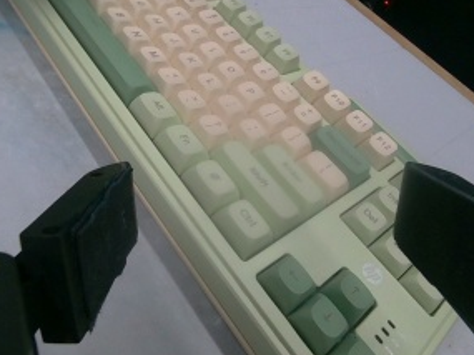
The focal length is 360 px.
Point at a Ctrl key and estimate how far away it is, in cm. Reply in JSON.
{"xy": [241, 224], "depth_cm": 14.7}
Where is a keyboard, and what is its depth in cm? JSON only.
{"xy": [265, 160], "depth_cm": 17.6}
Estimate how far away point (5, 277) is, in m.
0.061
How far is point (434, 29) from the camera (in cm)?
159.1
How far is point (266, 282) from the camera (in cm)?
14.0
